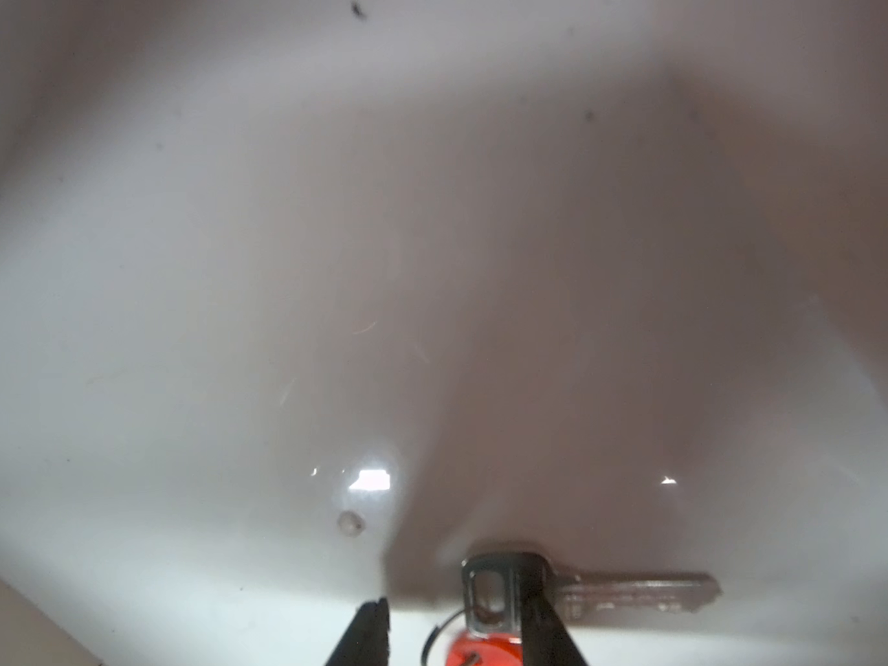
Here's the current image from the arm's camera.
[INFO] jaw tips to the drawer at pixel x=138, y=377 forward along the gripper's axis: 0.020 meters
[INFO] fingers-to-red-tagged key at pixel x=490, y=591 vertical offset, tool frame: 0.006 meters up
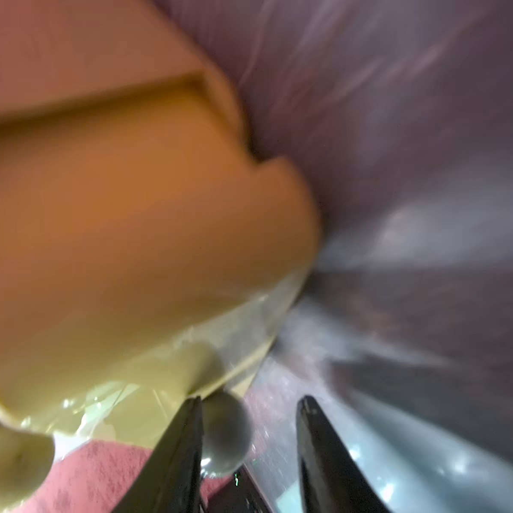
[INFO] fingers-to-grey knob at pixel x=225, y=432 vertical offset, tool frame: 0.006 meters down
